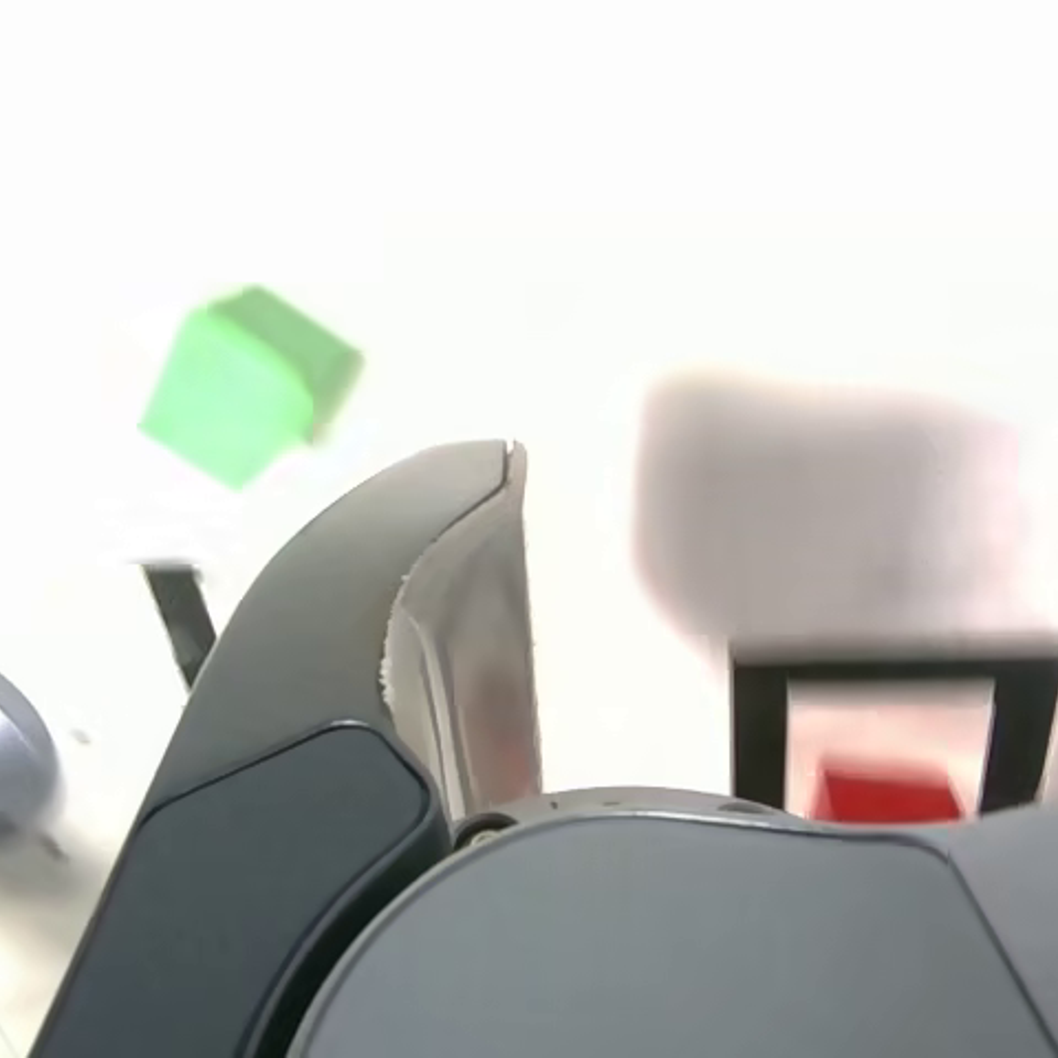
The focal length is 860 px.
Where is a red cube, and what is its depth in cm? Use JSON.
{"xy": [887, 790], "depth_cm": 28.5}
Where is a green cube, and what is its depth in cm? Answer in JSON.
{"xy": [245, 384], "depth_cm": 21.1}
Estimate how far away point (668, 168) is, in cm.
21.2
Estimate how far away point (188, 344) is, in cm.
20.8
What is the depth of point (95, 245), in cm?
24.1
